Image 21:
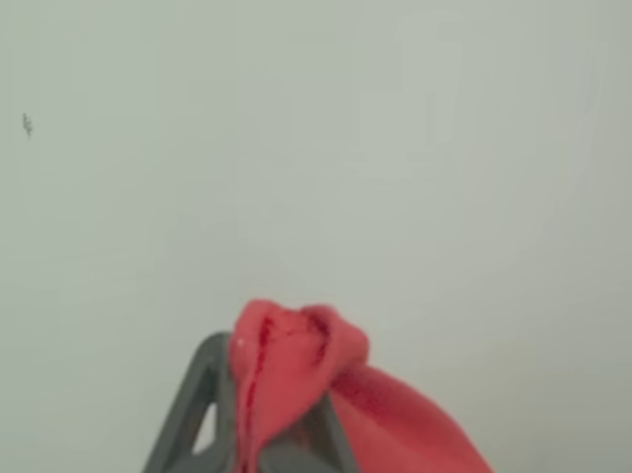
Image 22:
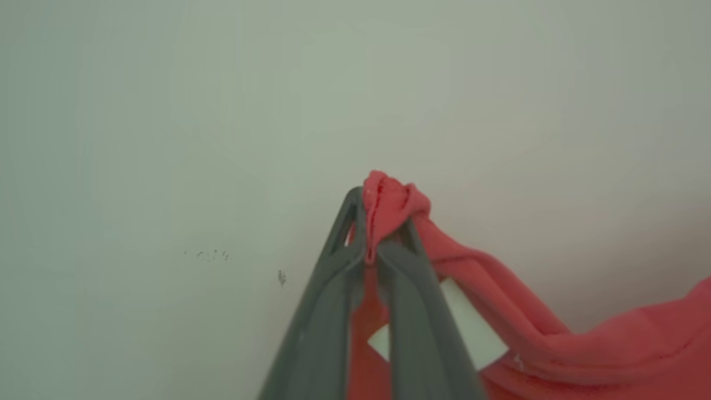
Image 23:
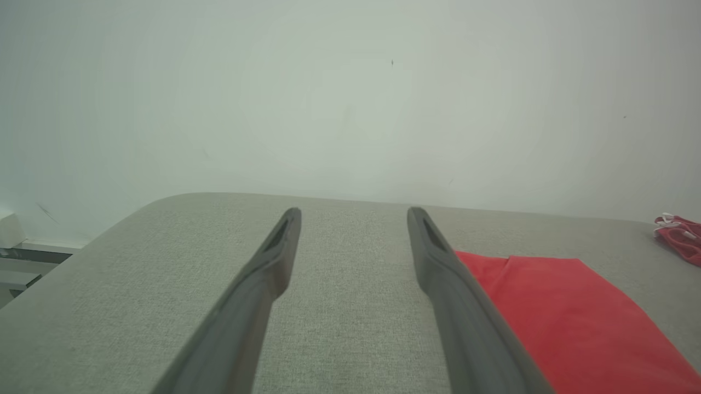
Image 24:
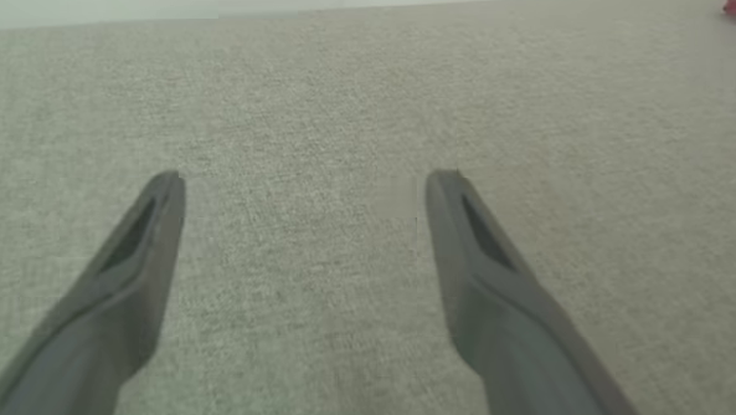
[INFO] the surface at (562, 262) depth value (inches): 6.8
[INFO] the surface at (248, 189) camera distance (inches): 7.0
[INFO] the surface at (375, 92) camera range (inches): 9.4
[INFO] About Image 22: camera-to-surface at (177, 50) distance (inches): 5.8
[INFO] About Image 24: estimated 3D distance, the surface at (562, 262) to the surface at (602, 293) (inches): 0.5
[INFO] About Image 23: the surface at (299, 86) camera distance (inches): 21.8
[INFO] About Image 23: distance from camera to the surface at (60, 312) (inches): 9.0
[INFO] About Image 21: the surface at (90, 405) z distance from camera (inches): 15.7
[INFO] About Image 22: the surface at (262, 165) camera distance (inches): 6.8
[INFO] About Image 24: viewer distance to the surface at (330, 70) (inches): 9.9
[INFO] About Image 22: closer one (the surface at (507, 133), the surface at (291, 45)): surface at (291, 45)
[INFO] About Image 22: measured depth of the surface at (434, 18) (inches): 6.5
